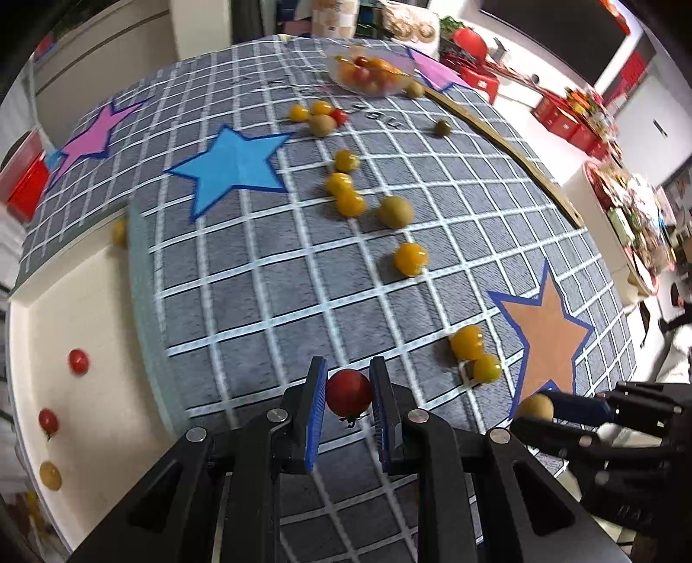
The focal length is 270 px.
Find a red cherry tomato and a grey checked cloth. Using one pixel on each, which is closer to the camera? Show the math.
Red cherry tomato: pixel (348, 392), depth ≈ 11.1 cm
Grey checked cloth: pixel (259, 302), depth ≈ 17.0 cm
Compare the depths: 11.1 < 17.0
Closer: red cherry tomato
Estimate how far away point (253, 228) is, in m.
0.19
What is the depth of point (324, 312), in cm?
17.5
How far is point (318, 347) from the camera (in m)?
0.17
